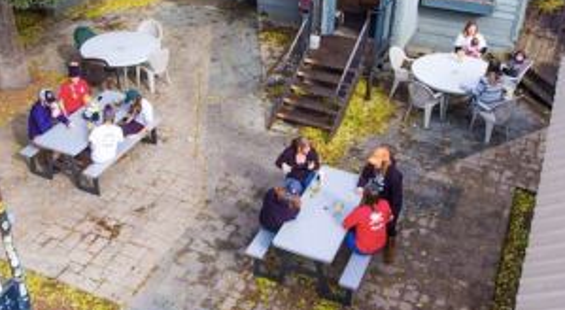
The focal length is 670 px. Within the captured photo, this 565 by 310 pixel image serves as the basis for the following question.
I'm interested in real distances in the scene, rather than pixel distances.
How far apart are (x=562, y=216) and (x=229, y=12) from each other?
12295 mm

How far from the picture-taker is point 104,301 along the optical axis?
28.9 feet

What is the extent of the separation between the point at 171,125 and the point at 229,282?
437cm

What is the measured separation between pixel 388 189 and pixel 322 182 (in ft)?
3.61

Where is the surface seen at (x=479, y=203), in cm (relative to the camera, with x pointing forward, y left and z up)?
(1092, -310, -76)

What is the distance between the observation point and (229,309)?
881cm

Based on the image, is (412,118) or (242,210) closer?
(242,210)

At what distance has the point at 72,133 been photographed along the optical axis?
1080 cm

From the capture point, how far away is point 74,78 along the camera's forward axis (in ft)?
37.1

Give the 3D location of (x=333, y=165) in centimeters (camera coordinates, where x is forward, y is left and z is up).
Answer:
(1163, -86, -17)

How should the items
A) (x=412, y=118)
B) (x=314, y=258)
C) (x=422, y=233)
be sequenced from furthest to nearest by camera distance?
(x=412, y=118) > (x=422, y=233) > (x=314, y=258)

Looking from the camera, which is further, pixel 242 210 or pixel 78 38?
pixel 78 38

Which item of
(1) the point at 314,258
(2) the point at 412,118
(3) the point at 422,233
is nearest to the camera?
(1) the point at 314,258

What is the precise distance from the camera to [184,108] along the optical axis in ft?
43.2

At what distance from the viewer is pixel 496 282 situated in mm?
9428

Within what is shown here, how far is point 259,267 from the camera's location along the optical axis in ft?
30.4

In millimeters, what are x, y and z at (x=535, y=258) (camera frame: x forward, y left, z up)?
(6113, -2220, -904)

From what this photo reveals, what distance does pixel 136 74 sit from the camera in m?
14.0

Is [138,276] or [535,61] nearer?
[138,276]

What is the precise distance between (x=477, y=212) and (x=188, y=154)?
493 cm

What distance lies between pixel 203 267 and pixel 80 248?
6.13 ft

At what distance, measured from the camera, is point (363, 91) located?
13.8m

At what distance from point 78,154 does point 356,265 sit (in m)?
4.80
